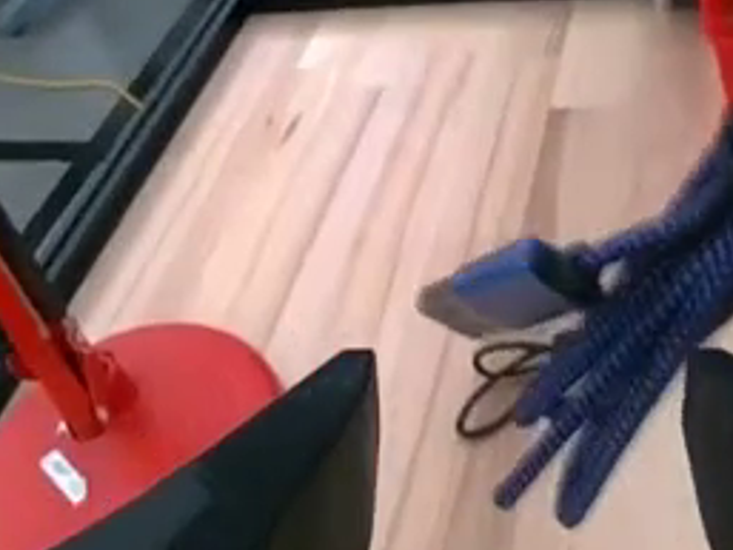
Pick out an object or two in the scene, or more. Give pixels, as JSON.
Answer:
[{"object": "silver plug", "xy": [491, 294]}]

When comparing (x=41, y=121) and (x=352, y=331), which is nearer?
(x=352, y=331)

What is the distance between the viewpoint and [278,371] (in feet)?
1.536

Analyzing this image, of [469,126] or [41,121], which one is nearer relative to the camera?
[469,126]

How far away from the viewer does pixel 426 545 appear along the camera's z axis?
384 mm

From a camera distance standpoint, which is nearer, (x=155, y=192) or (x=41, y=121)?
(x=155, y=192)

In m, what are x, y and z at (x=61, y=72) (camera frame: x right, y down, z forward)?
(-0.813, -0.547, 2.545)

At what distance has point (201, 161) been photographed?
0.602m

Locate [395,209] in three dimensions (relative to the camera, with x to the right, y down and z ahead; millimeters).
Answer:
(17, -38, 525)

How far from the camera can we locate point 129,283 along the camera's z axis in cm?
54.1

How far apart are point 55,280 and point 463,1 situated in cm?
33.2

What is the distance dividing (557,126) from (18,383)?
328mm

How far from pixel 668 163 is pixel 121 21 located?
242.6 centimetres

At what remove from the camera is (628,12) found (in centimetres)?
59.0

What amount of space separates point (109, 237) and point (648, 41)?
35.5 cm

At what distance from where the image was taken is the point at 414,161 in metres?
0.547

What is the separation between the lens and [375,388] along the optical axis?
10.4cm

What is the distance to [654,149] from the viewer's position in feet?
1.642
